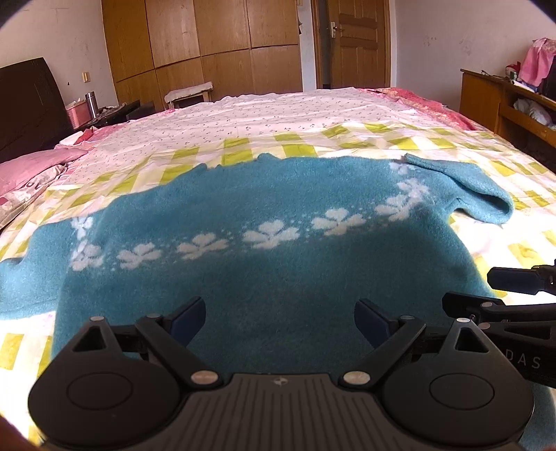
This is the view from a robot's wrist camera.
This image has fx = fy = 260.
[request] Which is closer: pixel (318, 320), the blue sweater near (278, 264)?
[reply] pixel (318, 320)
[request] Looking at this photo, would you say pixel (190, 372) is nearer to the camera than pixel (361, 317)?
[reply] yes
[request] Say the depth of pixel (217, 92). Measure in meters.
[reply] 1.927m
[request] Please report the distance between the lens and pixel (317, 112). Measure in meters.
[reply] 0.704m
[request] Estimate how far from the lens pixel (454, 62) is. Measure in meters.
[reply] 1.456m
[request] Depth of pixel (332, 66) from the viewer? Measure in meters.
[reply] 2.190m
[request] I want to know how far the blue sweater near (278, 264) is from pixel (361, 317). Measure in meters.
[reply] 0.117m
